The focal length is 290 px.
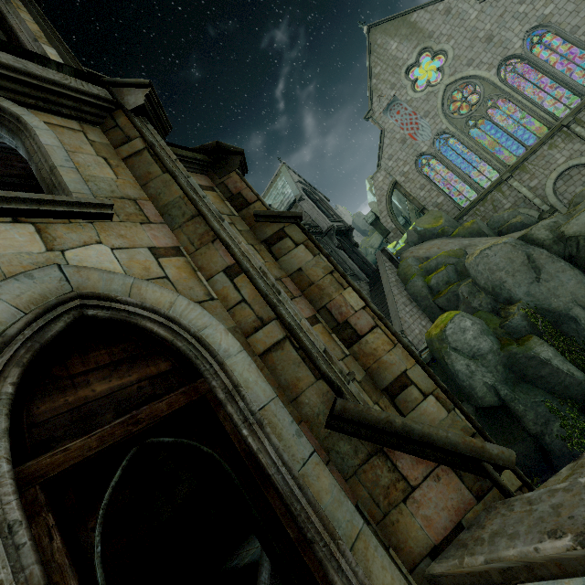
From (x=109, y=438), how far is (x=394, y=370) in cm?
438

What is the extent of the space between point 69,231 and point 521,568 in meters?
4.94

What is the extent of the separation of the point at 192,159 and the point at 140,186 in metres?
2.49

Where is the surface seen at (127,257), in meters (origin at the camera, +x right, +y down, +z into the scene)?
(-1.83, -0.39, 3.25)

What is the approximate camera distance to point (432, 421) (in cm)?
487

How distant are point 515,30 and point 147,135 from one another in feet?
109

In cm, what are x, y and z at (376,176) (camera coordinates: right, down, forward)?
(897, -1240, 3136)

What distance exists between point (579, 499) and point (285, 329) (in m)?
2.87

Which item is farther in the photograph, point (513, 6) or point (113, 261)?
point (513, 6)

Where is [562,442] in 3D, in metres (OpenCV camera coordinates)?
(10.33, 5.75, 11.19)

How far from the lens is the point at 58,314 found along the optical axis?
239 cm

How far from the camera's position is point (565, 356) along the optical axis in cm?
1248

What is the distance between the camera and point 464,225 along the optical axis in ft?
79.0

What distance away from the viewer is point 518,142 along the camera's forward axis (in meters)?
24.5

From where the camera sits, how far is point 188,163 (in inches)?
248

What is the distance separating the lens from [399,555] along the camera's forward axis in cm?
275

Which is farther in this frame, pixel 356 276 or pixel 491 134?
pixel 491 134

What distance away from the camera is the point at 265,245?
604cm

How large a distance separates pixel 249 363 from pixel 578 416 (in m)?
14.5

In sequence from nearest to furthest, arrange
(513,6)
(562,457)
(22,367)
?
(22,367), (562,457), (513,6)

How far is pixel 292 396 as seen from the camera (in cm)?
324

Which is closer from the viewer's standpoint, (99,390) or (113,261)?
(99,390)

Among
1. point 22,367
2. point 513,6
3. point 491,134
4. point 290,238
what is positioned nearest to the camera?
point 22,367
